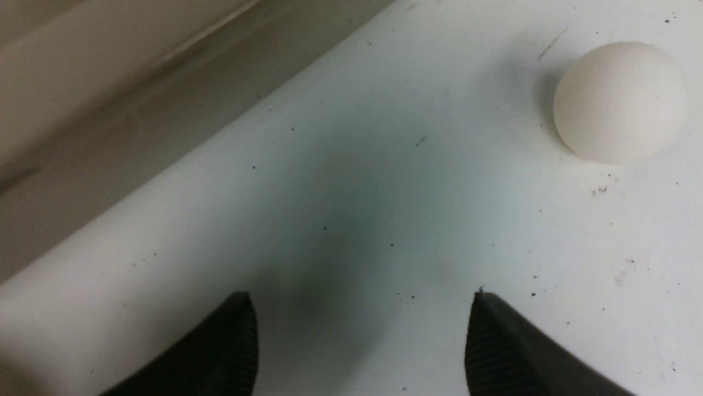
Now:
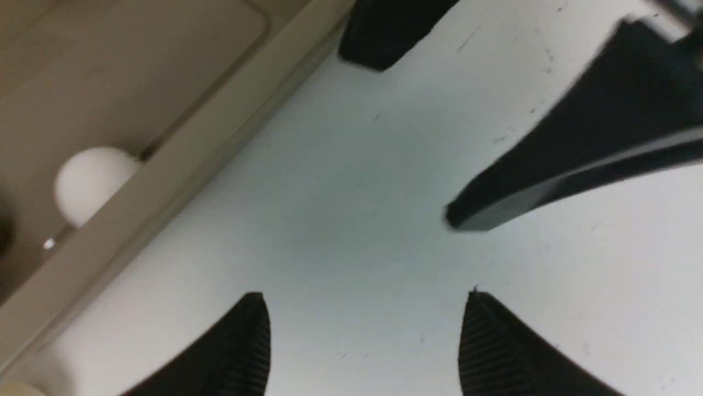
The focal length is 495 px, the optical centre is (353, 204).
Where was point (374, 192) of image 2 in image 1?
[431, 253]
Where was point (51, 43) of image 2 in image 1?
out of view
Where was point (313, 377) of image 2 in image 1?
out of view
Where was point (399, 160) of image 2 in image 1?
[465, 206]
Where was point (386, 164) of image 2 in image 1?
[448, 210]
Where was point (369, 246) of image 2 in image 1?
[423, 340]
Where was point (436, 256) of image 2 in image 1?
hidden
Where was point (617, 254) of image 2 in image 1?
out of view
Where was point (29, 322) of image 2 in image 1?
out of view
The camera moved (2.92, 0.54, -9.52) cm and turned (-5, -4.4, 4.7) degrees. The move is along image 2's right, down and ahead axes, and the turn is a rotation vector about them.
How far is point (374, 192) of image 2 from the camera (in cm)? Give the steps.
Same point in image 1: (431, 253)
Lens distortion: small
Without the rotation = (431, 253) rotated by (5, 4.4, -4.7) degrees = (472, 202)
Parallax in x = 472 - 374 = 98 px
Pixels from centre = 472 - 353 = 119 px
Depth = (focal length × move right - pixels from centre × move ahead) / parallax = (495 × 2.92 - 119 × (-9.52)) / 98 = (1445.4 - (-1132.88)) / 98 = 2578.28 / 98 = 26.3 cm
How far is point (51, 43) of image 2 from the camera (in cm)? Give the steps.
Same point in image 1: out of view, so can't triangulate
Estimated depth ≈ 27.0 cm
